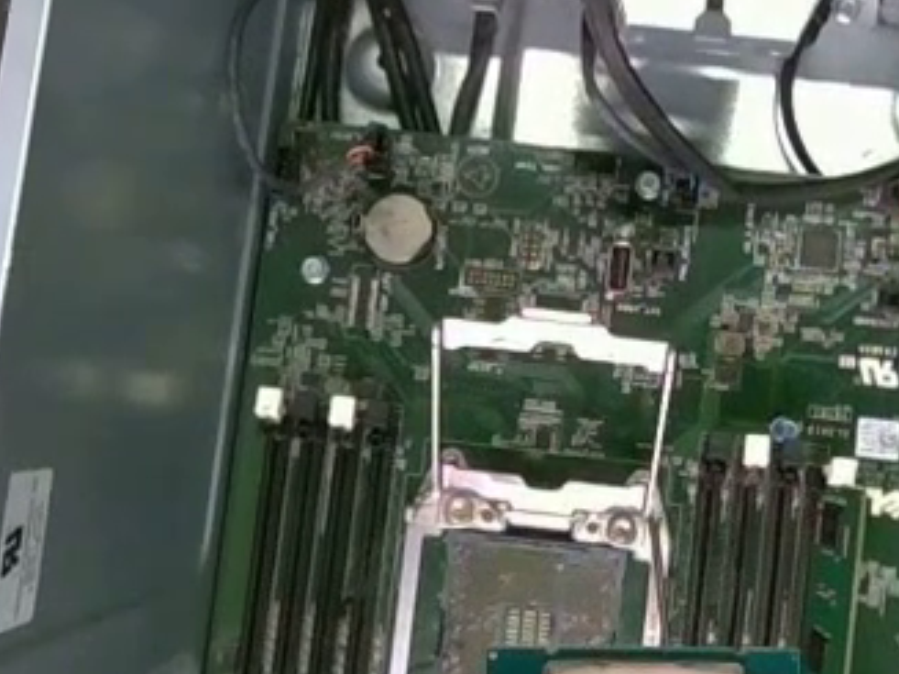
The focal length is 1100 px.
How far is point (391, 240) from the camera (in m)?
0.315
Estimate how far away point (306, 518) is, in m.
0.311
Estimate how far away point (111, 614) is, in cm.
24.8
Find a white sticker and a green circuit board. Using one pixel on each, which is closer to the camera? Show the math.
White sticker: at (26, 496), depth ~ 20.3 cm
Green circuit board: at (845, 345), depth ~ 31.7 cm
Compare the depths: 20.3 < 31.7
Closer: white sticker
